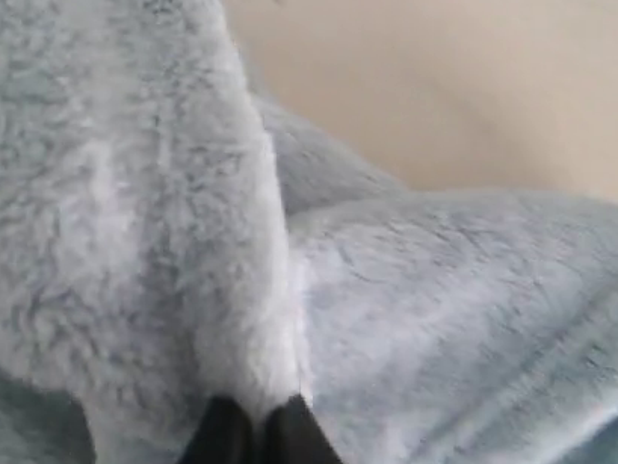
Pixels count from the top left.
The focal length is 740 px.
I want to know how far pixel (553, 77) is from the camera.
approx. 0.228 metres
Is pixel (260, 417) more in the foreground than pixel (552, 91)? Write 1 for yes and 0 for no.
1
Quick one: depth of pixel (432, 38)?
approx. 0.212 metres
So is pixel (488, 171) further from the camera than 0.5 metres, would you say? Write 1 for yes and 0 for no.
0
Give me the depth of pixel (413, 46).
approx. 0.209 metres
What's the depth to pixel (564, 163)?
approx. 0.231 metres
